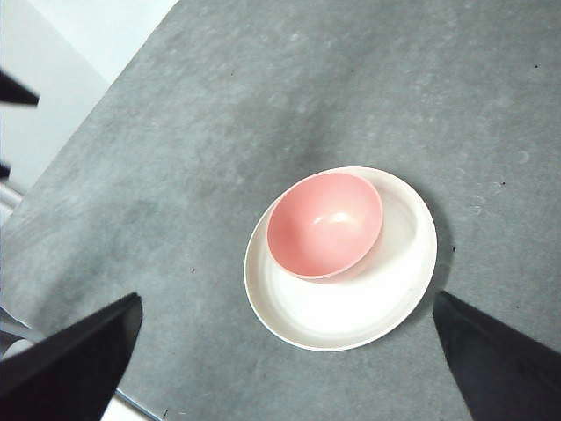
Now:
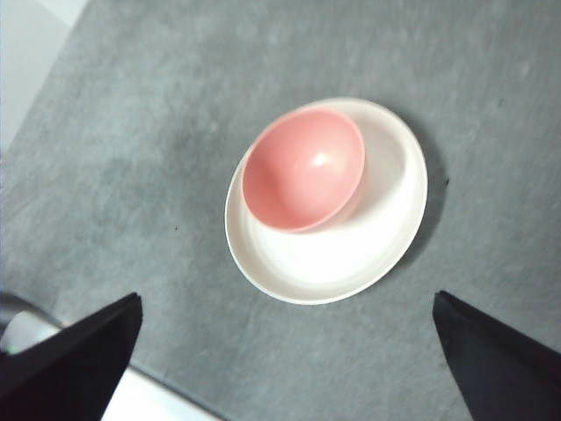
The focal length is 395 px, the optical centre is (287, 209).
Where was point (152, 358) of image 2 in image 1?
[153, 396]
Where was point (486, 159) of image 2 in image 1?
[490, 232]
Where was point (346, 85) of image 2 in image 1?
[365, 155]
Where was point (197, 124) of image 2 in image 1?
[224, 176]
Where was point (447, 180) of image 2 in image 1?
[453, 247]
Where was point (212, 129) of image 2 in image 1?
[238, 182]
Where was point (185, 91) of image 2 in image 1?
[215, 146]
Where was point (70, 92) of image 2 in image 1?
[105, 137]
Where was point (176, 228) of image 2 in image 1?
[193, 270]
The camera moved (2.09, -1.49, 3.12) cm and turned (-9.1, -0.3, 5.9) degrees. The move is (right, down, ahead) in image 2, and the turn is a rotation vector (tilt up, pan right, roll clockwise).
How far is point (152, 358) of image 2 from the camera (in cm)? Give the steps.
Same point in image 1: (153, 396)
Lens distortion: small
With the camera's turn undone = (153, 396) rotated by (9.1, 0.3, -5.9) degrees = (179, 335)
Shift in x = 179 - 152 = 27 px
Pixels from centre = 179 - 287 = -108 px
Depth = (focal length × move right - pixels from centre × move ahead) / shift = (395 × 2.09 - (-108) × 3.12) / 27 = (825.55 - (-336.96)) / 27 = 1162.51 / 27 = 43.1 cm
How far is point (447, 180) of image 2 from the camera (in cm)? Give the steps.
Same point in image 1: (453, 247)
Lens distortion: small
With the camera's turn undone = (453, 247) rotated by (9.1, 0.3, -5.9) degrees = (455, 167)
Shift in y = 167 - 180 = -13 px
Pixels from centre = 167 - 209 = -42 px
Depth = (focal length × move down - pixels from centre × move ahead) / shift = (395 × (-1.49) - (-42) × 3.12) / (-13) = (-588.55 - (-131.04)) / (-13) = -457.51 / (-13) = 35.2 cm
